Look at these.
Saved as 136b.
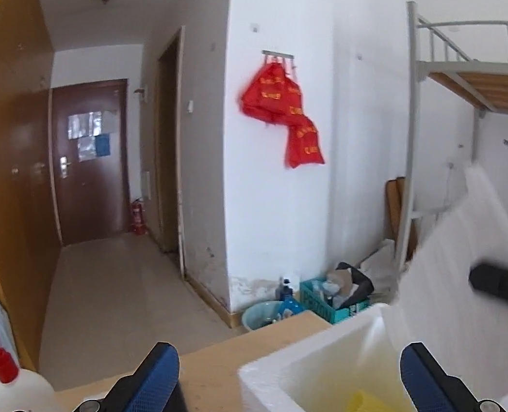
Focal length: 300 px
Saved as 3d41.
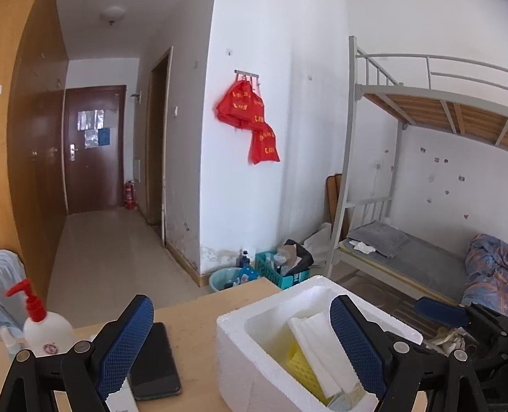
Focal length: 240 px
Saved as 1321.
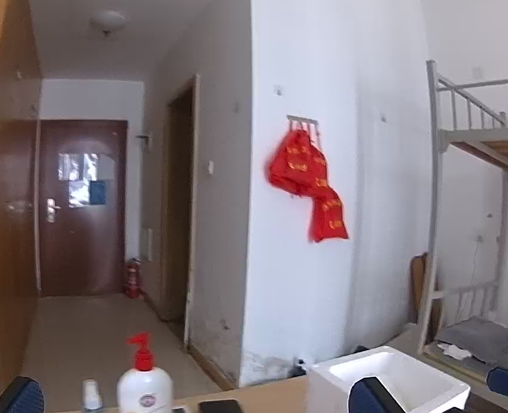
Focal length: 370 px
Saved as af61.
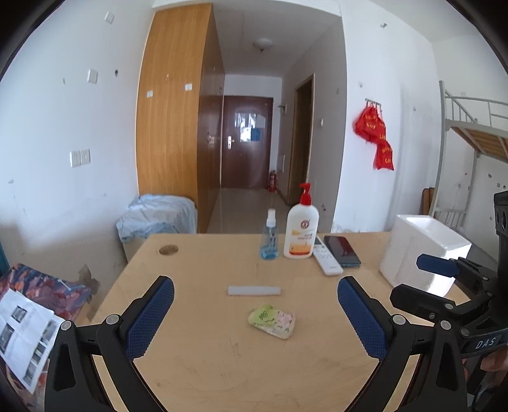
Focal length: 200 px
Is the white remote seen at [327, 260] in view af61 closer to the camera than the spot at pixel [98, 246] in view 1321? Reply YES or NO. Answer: YES.
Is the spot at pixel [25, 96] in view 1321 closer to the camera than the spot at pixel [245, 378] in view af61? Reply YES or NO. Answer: NO.
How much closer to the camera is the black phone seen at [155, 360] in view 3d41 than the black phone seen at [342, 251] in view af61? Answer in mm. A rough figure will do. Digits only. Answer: 218
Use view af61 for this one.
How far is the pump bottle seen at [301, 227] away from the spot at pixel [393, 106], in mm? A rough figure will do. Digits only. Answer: 1975
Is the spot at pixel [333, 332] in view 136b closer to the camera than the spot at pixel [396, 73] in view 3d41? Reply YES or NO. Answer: YES.
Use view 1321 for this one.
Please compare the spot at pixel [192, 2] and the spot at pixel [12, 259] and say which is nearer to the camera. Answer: spot at pixel [12, 259]
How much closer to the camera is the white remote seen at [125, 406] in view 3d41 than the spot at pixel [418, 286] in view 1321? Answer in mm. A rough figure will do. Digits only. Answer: 2255
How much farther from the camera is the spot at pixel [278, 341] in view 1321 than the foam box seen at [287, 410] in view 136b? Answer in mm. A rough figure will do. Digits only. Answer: 1797
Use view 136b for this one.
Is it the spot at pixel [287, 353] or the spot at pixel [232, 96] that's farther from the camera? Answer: spot at pixel [232, 96]
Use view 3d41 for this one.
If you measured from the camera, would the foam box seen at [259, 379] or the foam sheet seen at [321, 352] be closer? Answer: foam box
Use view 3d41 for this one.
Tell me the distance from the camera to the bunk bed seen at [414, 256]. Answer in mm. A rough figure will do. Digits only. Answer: 1406
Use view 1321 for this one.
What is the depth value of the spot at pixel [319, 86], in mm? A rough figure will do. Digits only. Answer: 2023
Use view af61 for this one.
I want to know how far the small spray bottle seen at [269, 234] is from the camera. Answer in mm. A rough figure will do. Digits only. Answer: 476
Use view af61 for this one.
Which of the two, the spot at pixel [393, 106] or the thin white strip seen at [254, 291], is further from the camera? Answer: spot at pixel [393, 106]
